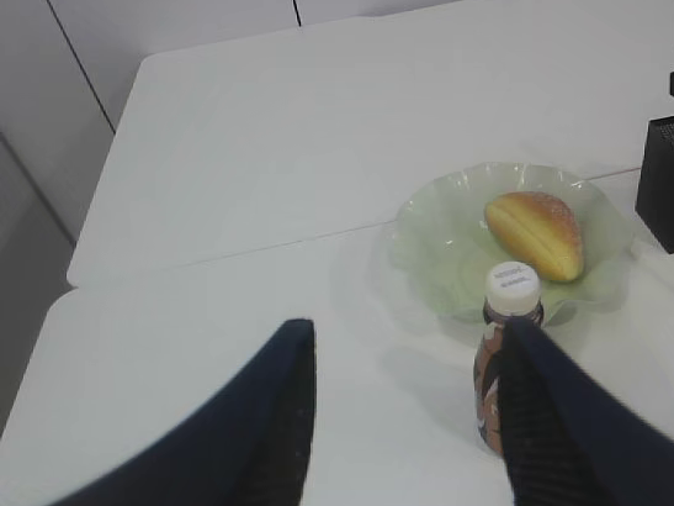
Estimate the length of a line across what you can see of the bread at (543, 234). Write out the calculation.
Real span ≈ 10.2 cm
Edge pixels: (504, 195), (580, 272)
Span in pixels = √((580 − 504)² + (272 − 195)²) = 108 px
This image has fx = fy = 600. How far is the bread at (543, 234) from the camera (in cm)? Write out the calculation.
Distance = focal length × real span / span in pixels = 600 × 10.2 / 108 = 56.7 cm
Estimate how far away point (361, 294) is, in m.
0.589
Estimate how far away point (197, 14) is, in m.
1.086
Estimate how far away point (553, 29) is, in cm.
96.9
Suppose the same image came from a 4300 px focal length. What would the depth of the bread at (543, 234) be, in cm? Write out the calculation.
Distance = focal length × real span / span in pixels = 4300 × 10.2 / 108 = 406.1 cm
